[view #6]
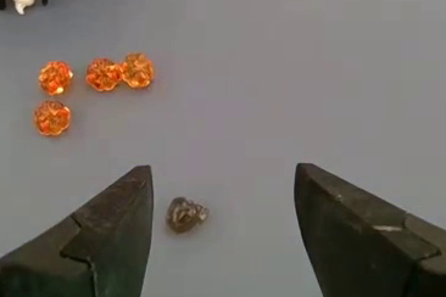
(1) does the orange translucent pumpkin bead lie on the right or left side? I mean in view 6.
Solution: left
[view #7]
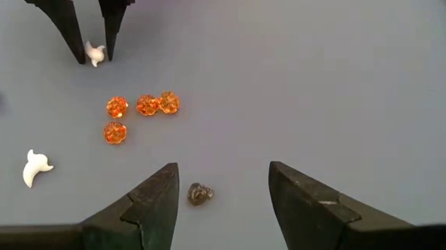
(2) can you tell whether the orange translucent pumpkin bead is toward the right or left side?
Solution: left
